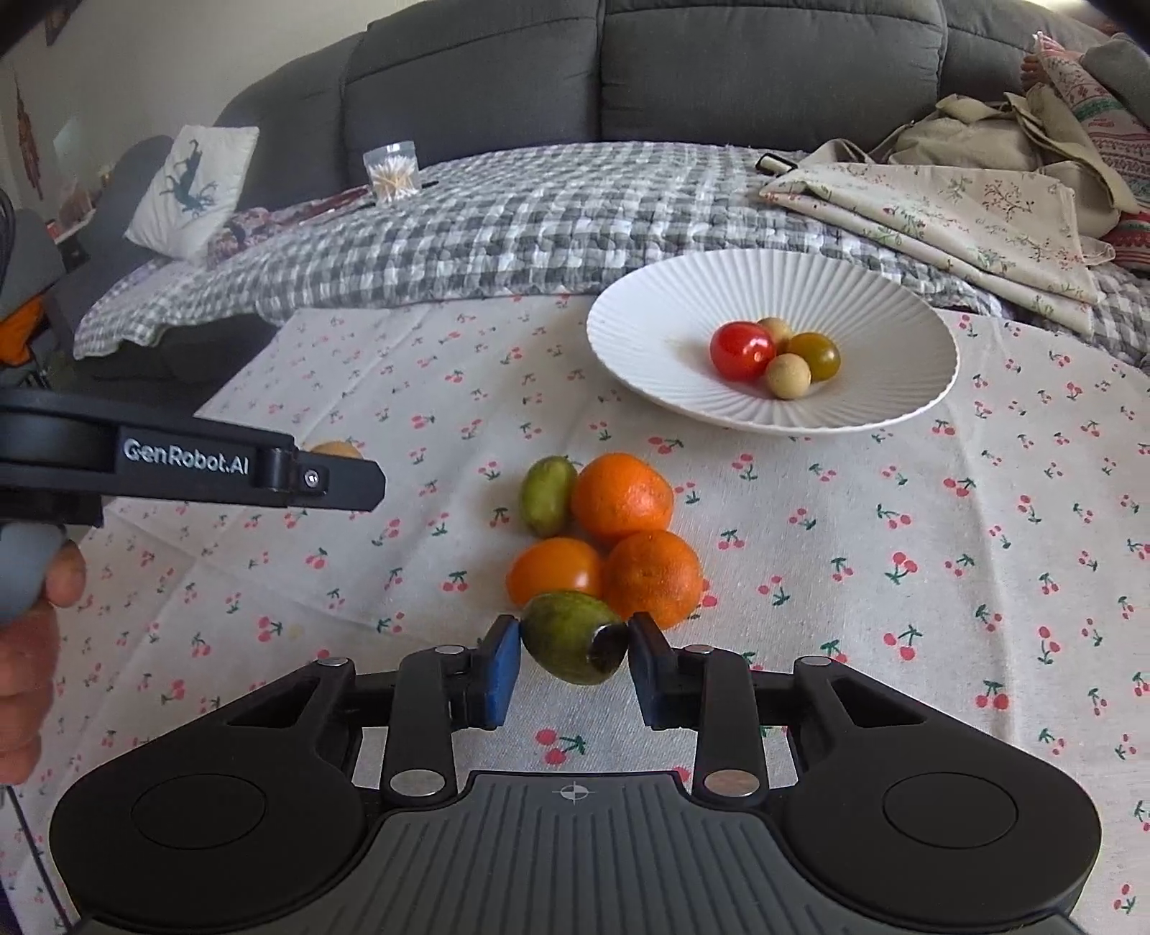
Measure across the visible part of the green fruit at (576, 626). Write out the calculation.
Actual span ≈ 2.3 cm
Edge pixels: (556, 677), (589, 595)
Apparent span = √((589 - 556)² + (677 - 595)²) = 88 px
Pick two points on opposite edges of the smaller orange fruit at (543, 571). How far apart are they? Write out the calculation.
Actual span ≈ 3.8 cm
Edge pixels: (506, 576), (603, 564)
Apparent span = √((603 - 506)² + (576 - 564)²) = 98 px
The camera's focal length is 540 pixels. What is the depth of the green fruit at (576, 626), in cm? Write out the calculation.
Depth = focal length × actual span / apparent span = 540 × 2.3 / 88 = 14.1 cm
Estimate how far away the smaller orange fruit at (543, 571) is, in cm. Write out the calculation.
Depth = focal length × actual span / apparent span = 540 × 3.8 / 98 = 20.9 cm
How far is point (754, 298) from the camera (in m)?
0.337
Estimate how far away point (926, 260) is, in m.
0.325
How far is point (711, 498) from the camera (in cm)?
24.5
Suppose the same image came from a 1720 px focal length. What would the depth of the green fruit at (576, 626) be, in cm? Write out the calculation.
Depth = focal length × actual span / apparent span = 1720 × 2.3 / 88 = 45.0 cm
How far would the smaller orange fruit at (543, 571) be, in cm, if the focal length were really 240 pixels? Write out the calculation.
Depth = focal length × actual span / apparent span = 240 × 3.8 / 98 = 9.3 cm
